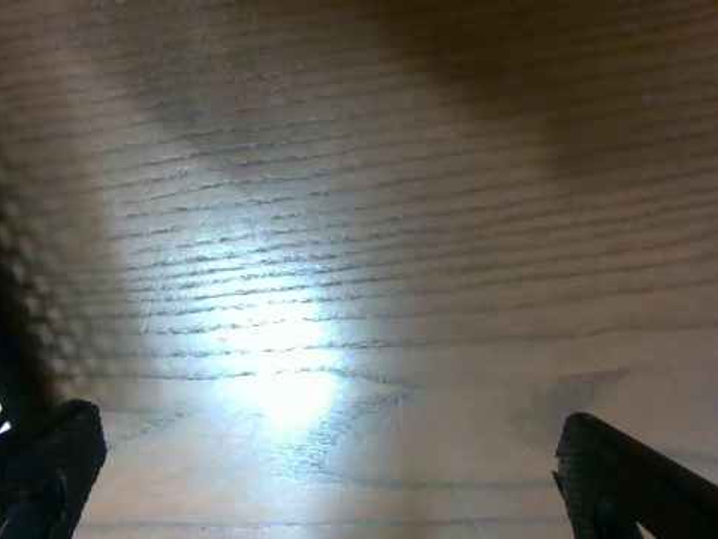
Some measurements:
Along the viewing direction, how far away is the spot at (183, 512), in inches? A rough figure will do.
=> 8 inches.
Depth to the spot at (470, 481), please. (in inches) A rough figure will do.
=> 8 inches.
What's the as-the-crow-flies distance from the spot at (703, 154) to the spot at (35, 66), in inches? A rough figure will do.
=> 8 inches.
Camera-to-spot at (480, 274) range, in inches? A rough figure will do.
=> 6 inches.
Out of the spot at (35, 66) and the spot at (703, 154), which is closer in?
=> The spot at (35, 66).
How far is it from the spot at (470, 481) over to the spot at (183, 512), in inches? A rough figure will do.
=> 5 inches.
